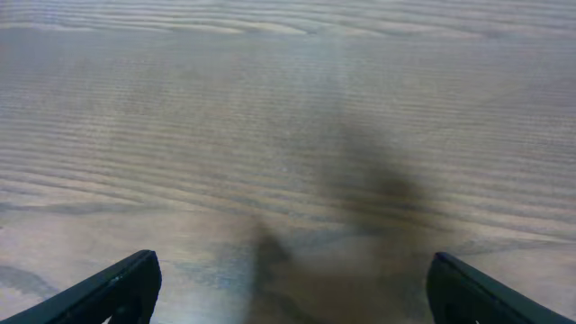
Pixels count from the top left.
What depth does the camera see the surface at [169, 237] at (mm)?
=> Roughly 189 mm.
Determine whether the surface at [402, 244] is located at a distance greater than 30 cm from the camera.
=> No.
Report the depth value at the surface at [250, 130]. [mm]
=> It's about 226 mm away.
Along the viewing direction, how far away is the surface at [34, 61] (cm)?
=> It's about 28.4 cm away.
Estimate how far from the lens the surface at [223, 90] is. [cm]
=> That's 24.7 cm.
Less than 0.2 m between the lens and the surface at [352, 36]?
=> No.
